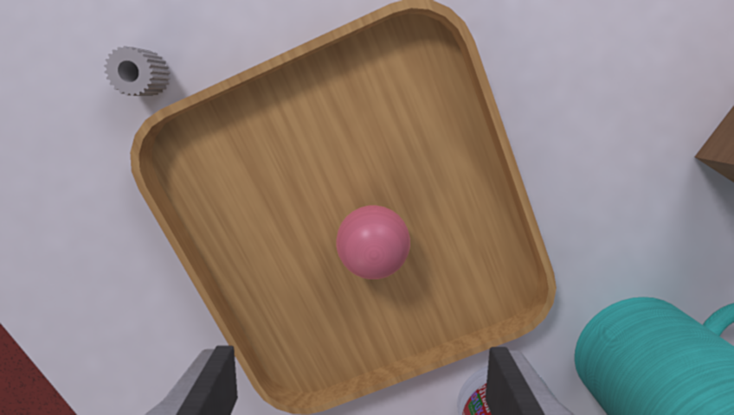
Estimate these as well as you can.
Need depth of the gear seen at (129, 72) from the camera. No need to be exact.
The gear seen at (129, 72) lies at roughly 24 centimeters from the camera.
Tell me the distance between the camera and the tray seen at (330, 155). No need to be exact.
Along the camera's viewing axis, the tray seen at (330, 155) is 26 centimeters out.
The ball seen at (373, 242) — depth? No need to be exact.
The distance between the lens and the ball seen at (373, 242) is 23 centimeters.
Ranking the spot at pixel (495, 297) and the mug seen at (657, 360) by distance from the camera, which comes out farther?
Comparing the mug seen at (657, 360) and the spot at pixel (495, 297), the more distant object is the spot at pixel (495, 297).
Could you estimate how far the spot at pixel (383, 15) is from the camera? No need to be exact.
The distance between the lens and the spot at pixel (383, 15) is 23 centimeters.
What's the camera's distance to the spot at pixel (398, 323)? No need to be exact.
The depth of the spot at pixel (398, 323) is 29 centimeters.
